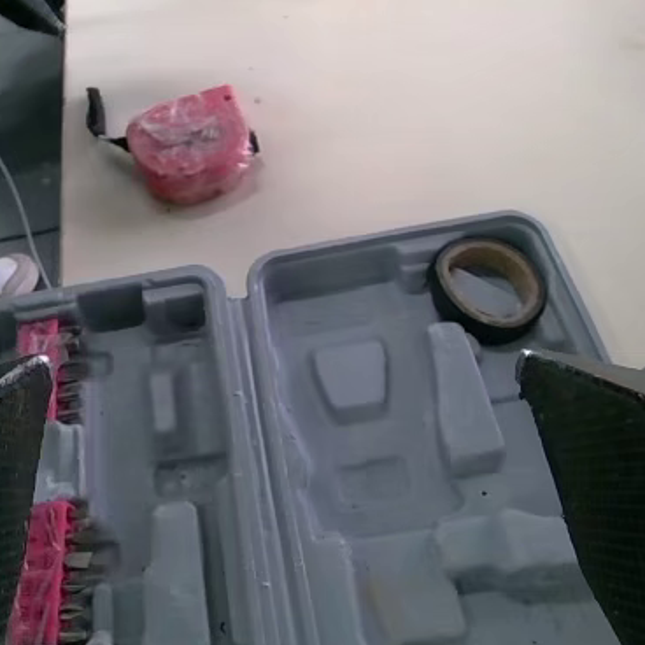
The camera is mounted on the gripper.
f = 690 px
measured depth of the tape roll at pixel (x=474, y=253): 27.5 centimeters
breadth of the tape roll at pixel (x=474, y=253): 4.4 centimeters
